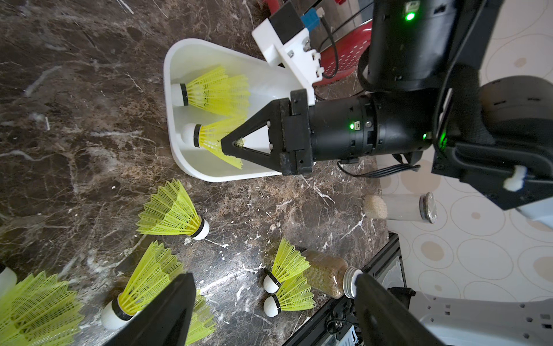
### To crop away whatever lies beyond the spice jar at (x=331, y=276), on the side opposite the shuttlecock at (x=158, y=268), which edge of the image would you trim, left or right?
Right

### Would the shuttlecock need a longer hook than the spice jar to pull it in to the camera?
No

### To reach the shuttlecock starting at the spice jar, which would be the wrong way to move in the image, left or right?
Right

